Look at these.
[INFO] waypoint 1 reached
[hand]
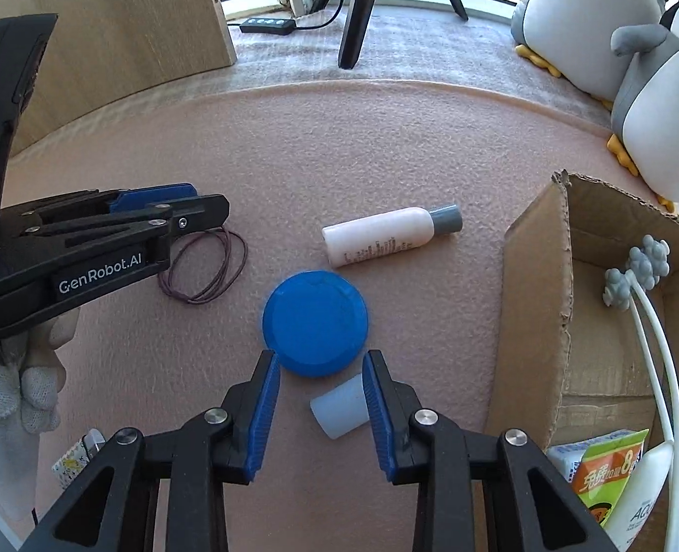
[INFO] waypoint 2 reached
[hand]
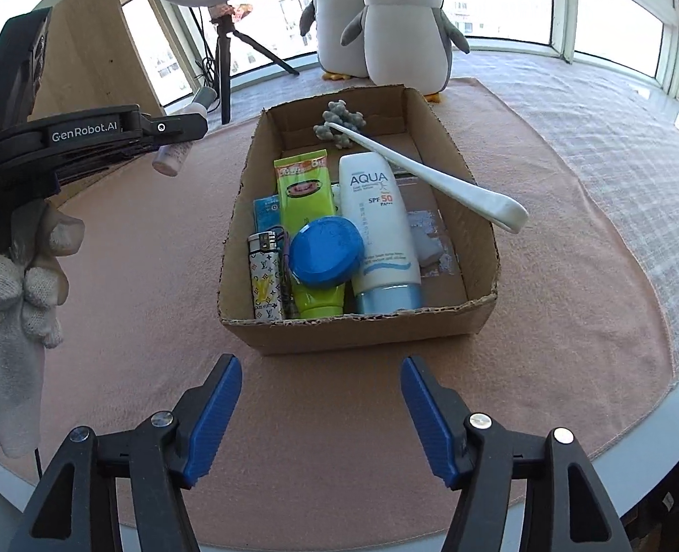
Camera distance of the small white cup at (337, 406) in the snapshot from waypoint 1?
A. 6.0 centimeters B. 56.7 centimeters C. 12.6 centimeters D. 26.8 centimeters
C

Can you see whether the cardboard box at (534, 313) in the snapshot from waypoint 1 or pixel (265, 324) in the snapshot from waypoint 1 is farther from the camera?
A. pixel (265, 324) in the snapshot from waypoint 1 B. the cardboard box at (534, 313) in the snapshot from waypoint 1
A

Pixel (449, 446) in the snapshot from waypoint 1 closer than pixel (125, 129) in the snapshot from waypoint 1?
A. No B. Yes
B

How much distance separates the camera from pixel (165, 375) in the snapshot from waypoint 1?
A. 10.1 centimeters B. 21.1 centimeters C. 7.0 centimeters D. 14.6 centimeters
D

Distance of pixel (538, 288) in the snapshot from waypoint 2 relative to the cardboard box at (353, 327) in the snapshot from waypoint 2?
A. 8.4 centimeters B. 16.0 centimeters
B

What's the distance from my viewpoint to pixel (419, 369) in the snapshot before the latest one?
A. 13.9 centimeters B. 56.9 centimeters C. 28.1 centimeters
A

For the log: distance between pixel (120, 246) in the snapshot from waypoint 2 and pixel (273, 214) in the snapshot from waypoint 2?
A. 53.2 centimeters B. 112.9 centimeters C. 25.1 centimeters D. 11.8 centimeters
C

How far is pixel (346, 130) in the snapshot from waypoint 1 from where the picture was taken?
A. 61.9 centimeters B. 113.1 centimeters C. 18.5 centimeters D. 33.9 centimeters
C

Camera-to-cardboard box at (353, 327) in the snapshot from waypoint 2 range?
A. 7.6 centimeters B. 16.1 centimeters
B

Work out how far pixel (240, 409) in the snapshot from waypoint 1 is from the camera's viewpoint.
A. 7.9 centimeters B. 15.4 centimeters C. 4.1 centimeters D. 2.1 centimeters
A

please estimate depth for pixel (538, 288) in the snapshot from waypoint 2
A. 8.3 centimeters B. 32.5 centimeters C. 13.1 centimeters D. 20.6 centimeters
D

